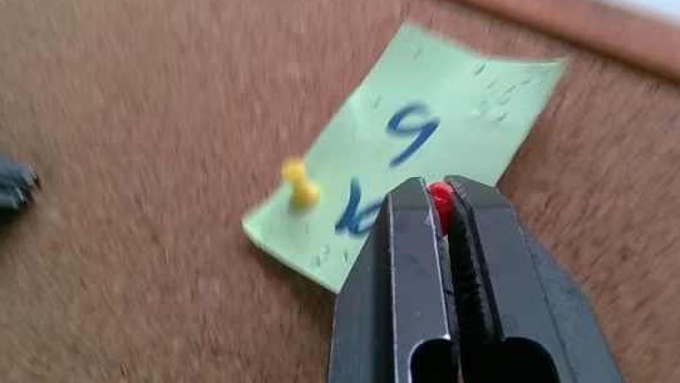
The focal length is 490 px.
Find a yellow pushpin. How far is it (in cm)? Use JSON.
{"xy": [306, 192], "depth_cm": 12.6}
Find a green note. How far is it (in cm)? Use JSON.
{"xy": [439, 109], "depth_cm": 13.7}
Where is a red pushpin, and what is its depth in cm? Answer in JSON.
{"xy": [439, 191], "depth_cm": 9.6}
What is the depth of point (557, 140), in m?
0.13
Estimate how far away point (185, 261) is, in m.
0.12
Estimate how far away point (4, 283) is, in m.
0.13
